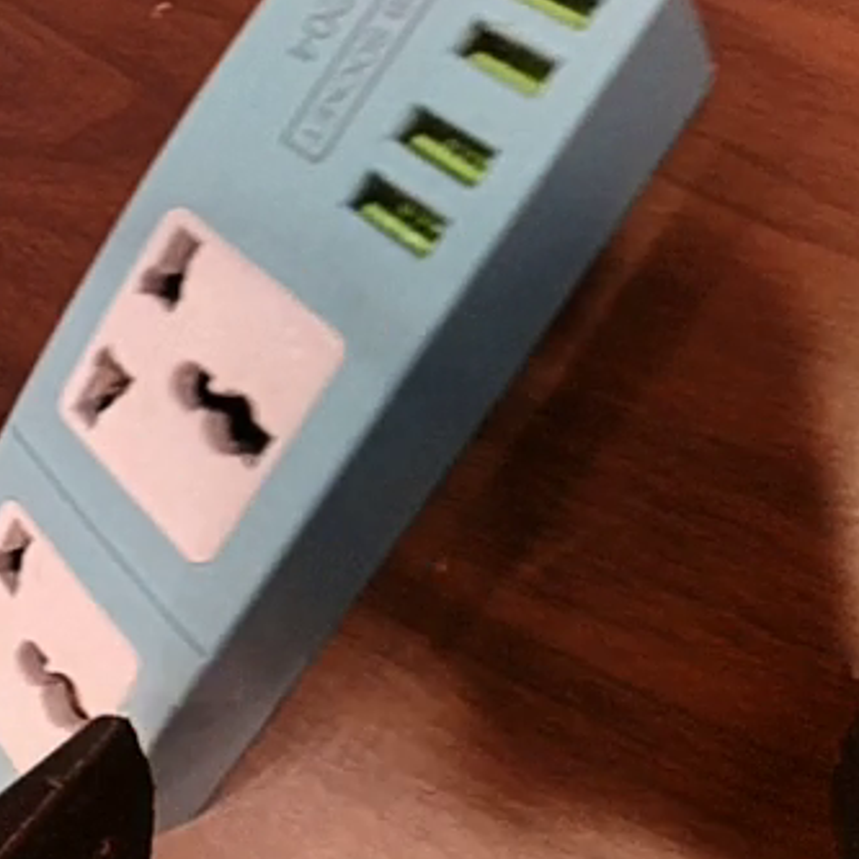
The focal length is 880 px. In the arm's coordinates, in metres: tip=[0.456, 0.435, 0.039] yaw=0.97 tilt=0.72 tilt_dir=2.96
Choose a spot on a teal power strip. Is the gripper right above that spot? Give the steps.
Teal power strip: pixel (447, 101)
Going straight down, the gripper lands at: (544, 736)
Error right in the picture ≈ 0.001 m
Error up in the picture ≈ 0.077 m
Picture right, in the arm's axes = (cos(yaw), sin(yaw)) = (cos(0.97), sin(0.97)) = (0.565, 0.825)
Picture up, in the arm's axes = (-sin(yaw), cos(yaw)) = (-0.825, 0.565)
Move = error right · picture right + error up · picture up = 0.001 · (0.565, 0.825) + 0.077 · (-0.825, 0.565) = (-0.063, 0.044) m
Target = tip + move = (0.456, 0.435) + (-0.063, 0.044) = (0.393, 0.479) m
Distance to move = √((-0.063)² + 0.044²) = 0.077 m
Lined up (within 0.02 m)? 0.077 ≥ 0.02, so no
